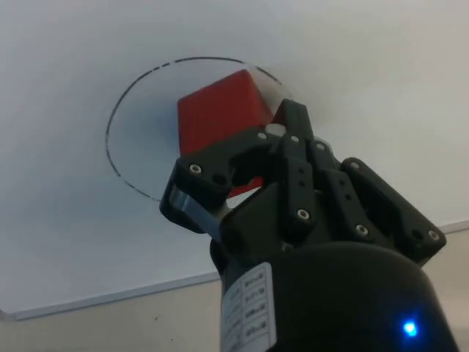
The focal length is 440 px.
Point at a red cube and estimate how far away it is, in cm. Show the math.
Position in the image: (220, 113)
Edge pixels: (179, 125), (261, 95)
Size in the image = sqrt((261 - 179)^2 + (125 - 95)^2) = 87 px
True size ≈ 5.2 cm
Distance = focal length * true size / size in the image = 440 * 5.2 / 87 = 26.3 cm
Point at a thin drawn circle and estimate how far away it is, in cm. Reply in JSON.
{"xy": [139, 124], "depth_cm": 29.3}
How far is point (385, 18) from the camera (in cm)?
25.2
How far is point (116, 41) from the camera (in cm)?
24.5
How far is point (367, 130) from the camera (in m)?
0.321
